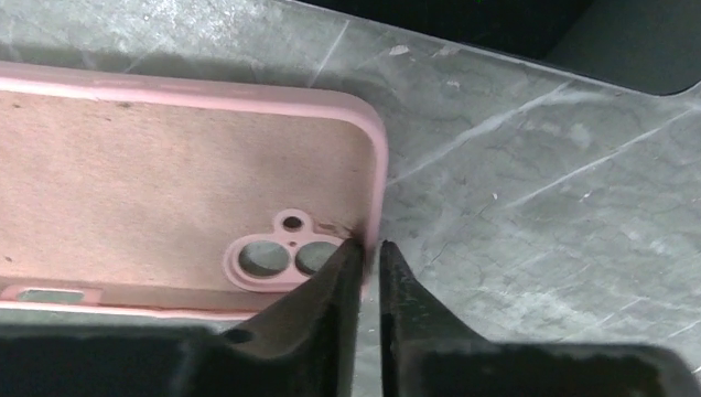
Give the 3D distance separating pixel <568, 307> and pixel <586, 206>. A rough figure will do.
48 mm
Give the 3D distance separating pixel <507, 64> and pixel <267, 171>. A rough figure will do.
71 mm
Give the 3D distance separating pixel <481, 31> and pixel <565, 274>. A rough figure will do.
100 mm
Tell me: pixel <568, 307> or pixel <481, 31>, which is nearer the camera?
Pixel <481, 31>
